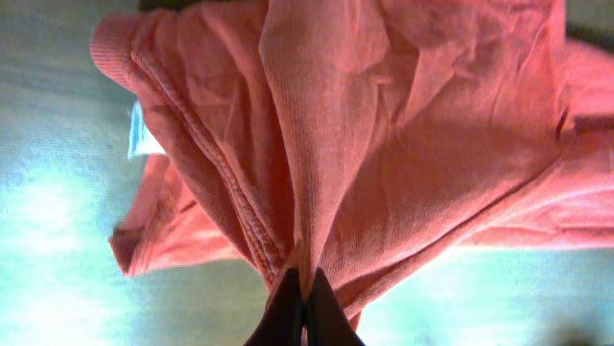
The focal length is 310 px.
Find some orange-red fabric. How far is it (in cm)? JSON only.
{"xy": [382, 130], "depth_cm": 19.4}
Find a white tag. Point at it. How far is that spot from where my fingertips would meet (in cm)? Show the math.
Where the fingertips would meet: at (304, 284), depth ≈ 9.5 cm
White tag: at (144, 145), depth ≈ 17.3 cm
Forward = object depth - fingertip depth = 17.3 - 9.5 = 7.8 cm
Right of the fingertips ≈ -9.0 cm
Down from the fingertips ≈ -4.9 cm
Total distance = sqrt(forward^2 + right^2 + down^2) = sqrt(7.8^2 + (-9.0)^2 + (-4.9)^2) = 12.9 cm
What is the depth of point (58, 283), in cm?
22.9
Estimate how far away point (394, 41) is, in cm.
17.7
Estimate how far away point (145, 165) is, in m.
0.19
